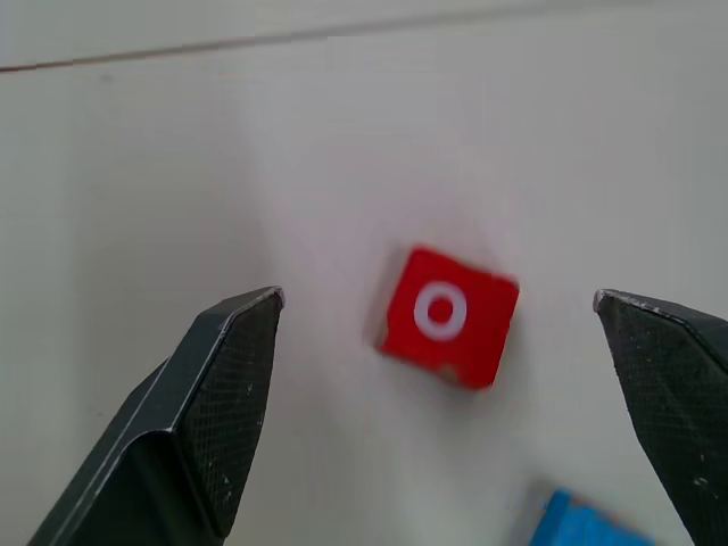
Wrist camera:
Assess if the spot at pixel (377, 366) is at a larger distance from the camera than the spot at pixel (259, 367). Yes.
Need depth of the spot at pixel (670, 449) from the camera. Roughly 7.5 centimeters.
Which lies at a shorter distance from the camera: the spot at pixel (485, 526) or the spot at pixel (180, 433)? The spot at pixel (180, 433) is in front.
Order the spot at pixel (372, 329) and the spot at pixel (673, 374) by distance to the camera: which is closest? Pretty sure it's the spot at pixel (673, 374).
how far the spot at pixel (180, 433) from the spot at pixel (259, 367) Close to 3.0 centimeters.
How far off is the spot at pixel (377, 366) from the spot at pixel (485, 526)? I get 4.8 centimeters.
